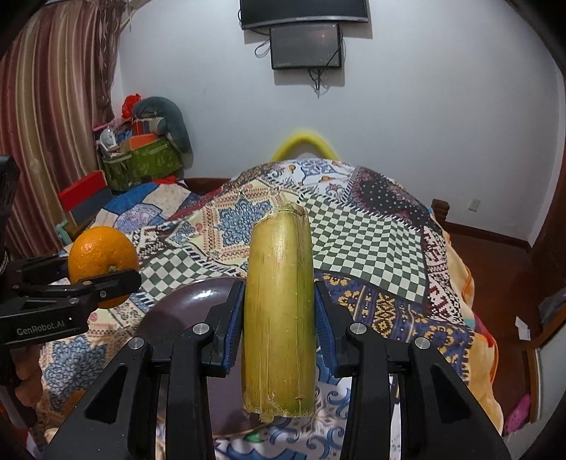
1. For this image, determine the depth of point column 322, row 331. I need it in m. Leave out the unit.
0.085
2. Depth estimate for point column 390, row 253, please. I need it in m. Leave out the unit.
0.313
3. From where this photo was taken, how far away is point column 227, row 80? I need it in m. Leave out the unit.
1.132
4. Tell me the distance between point column 334, row 148 and point column 227, row 80. I need it in m. Leave out the unit.
0.824
5. Depth of point column 309, row 174 from the viewer? I need it in m. Leave out the unit.
0.492
6. Nearer to camera: point column 202, row 325, or point column 259, row 110?
point column 202, row 325
7. From where this photo was taken, how far away is point column 334, row 148? I need it in m. Leave out the unit.
1.227
